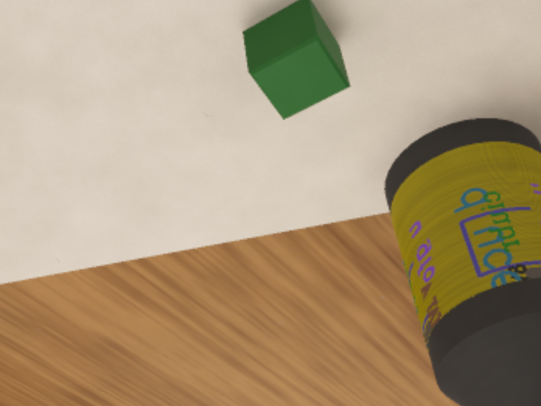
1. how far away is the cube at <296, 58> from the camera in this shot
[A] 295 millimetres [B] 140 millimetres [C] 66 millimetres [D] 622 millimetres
[A]
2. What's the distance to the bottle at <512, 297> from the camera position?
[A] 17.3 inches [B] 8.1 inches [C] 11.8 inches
[C]
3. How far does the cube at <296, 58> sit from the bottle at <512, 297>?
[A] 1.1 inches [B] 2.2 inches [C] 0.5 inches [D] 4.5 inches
[D]
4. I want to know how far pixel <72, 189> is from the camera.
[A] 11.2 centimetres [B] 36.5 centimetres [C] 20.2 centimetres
[B]
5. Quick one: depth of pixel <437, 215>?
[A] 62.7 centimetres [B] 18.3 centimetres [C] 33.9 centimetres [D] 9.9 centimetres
[C]
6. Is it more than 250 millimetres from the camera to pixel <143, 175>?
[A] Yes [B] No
[A]
